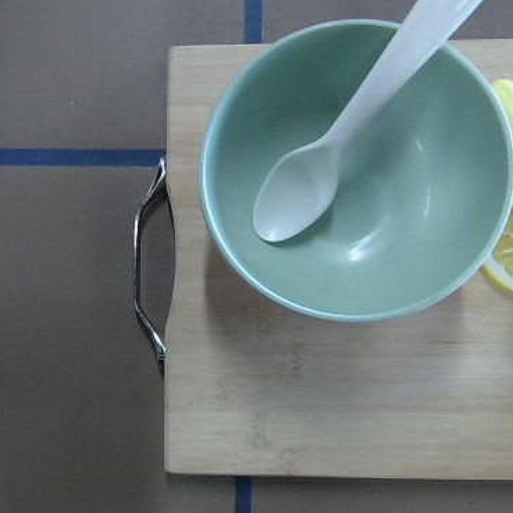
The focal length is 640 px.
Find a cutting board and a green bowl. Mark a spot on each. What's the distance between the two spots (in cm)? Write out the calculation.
Cutting board: at (433, 394), depth: about 34.6 cm
Green bowl: at (417, 216), depth: about 31.9 cm
Difference in the image plane: about 9.4 cm
Depth difference = 34.6 - 31.9 = 2.7 cm
Straight-line distance = sqrt(difference in the image plane^2 + depth difference^2) = sqrt(9.4^2 + 2.7^2) = 9.8 cm
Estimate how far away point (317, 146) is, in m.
0.30
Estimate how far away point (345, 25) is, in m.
0.29
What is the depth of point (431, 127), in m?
0.31
